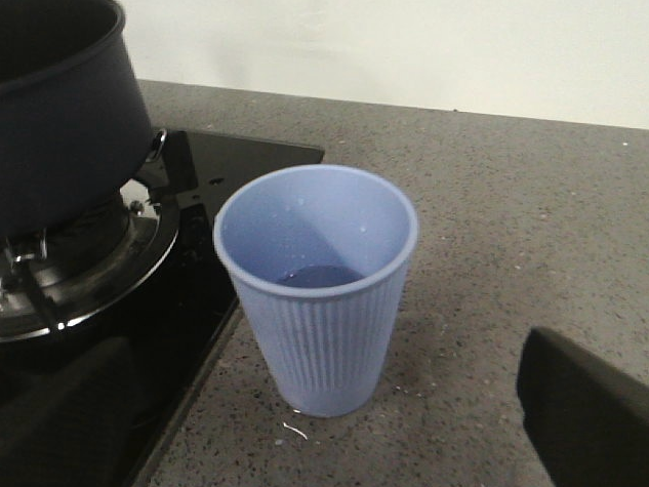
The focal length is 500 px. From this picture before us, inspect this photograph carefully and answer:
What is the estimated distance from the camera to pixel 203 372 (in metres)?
0.28

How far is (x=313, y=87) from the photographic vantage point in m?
0.53

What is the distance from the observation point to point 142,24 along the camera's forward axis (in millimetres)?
533

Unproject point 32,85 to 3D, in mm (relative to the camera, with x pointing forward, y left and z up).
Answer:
(225, 130, 70)

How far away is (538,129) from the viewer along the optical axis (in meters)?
0.46

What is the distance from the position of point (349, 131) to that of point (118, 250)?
0.778 ft

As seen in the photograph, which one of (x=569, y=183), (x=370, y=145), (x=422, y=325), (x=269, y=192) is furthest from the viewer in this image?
(x=370, y=145)

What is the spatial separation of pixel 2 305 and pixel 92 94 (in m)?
0.15

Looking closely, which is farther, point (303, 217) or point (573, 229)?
point (573, 229)

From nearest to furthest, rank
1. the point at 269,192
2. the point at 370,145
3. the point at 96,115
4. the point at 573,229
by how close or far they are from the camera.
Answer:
the point at 269,192, the point at 96,115, the point at 573,229, the point at 370,145

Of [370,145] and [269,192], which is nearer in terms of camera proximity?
[269,192]

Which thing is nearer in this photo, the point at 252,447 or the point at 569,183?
the point at 252,447

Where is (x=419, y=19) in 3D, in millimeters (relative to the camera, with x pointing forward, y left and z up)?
(450, -86, 201)

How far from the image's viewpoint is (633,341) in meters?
0.29

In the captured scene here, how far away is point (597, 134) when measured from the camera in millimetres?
447

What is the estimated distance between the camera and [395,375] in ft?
0.91

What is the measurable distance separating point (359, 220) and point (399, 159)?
206 mm

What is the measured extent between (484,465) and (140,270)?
22.9cm

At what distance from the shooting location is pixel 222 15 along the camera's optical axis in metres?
0.50

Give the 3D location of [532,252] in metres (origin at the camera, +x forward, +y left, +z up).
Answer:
(0.344, -0.143, -0.006)

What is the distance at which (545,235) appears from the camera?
357mm

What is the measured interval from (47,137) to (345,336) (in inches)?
6.64

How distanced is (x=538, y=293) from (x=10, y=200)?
0.981 ft
